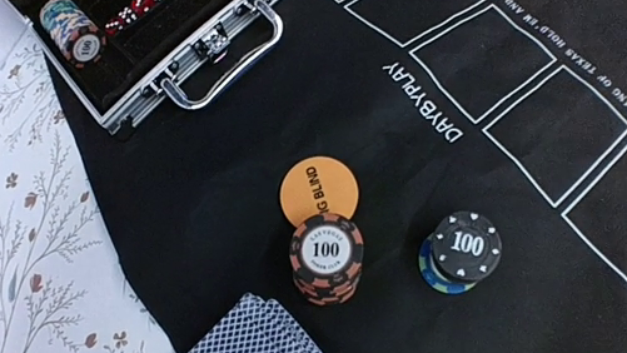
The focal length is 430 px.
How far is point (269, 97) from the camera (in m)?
0.29
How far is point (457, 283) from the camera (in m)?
0.23
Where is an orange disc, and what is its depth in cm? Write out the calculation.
Pixel: (321, 184)
Edges: (281, 195), (357, 183)
Size in the image = sqrt((357 - 281)^2 + (195 - 183)^2) = 77 px
Physical size: about 4.8 cm
Depth = focal length * physical size / size in the image = 430 * 4.8 / 77 = 26.8 cm
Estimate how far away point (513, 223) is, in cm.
24.7
